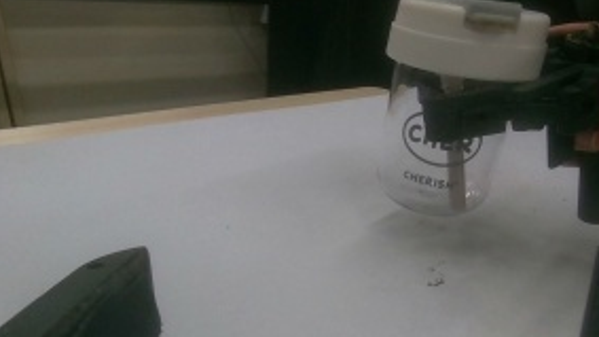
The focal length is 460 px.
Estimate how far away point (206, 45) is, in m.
1.69
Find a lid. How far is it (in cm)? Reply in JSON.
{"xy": [466, 37], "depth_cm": 21.8}
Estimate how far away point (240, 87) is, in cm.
191.3
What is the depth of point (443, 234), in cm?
31.9
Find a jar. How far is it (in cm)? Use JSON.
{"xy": [439, 153], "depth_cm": 25.6}
